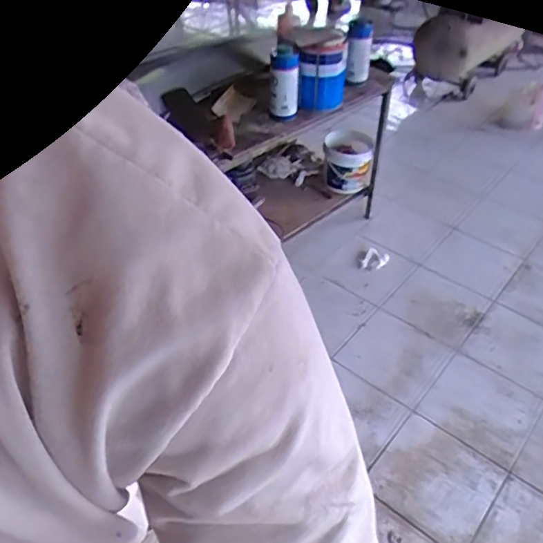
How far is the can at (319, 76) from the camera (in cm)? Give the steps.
Edge pixels: (332, 34), (330, 110)
Real size ~ 23.1 cm
Apparent size = sqrt((332 - 330)**2 + (110 - 34)**2) = 76 px
Focal length ~ 540 px
Depth = focal length * real size / apparent size = 540 * 23.1 / 76 = 164.1 cm
